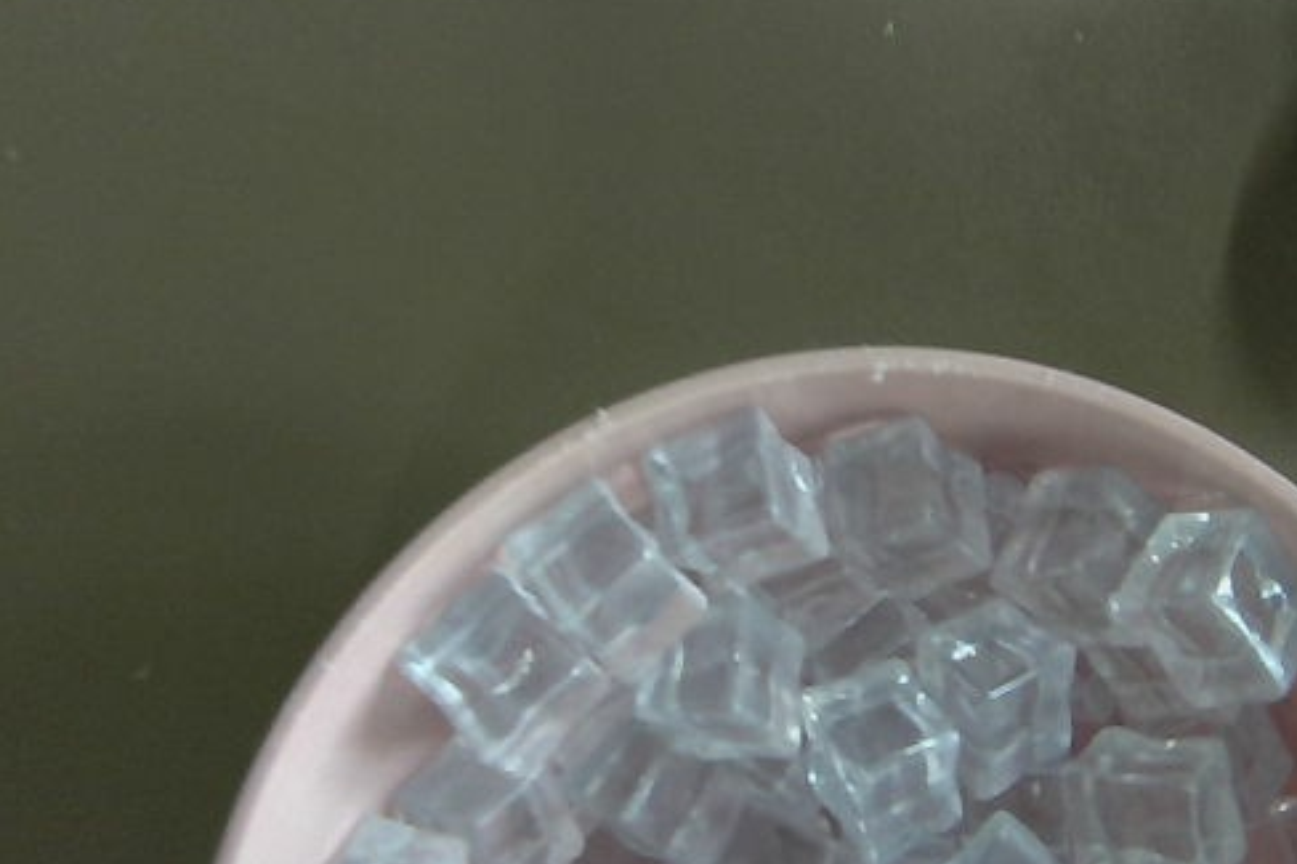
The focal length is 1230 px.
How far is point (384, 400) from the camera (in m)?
0.28
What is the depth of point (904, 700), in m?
0.21
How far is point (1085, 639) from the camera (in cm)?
21.0
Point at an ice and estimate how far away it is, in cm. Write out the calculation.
Pixel: (734, 487)
Edge pixels: (656, 526), (815, 473)
Size in pixels = √((815 − 656)² + (526 − 473)²) = 168 px
Physical size ≈ 2.8 cm
Depth = focal length × physical size / size in pixels = 1230 × 2.8 / 168 = 20.5 cm
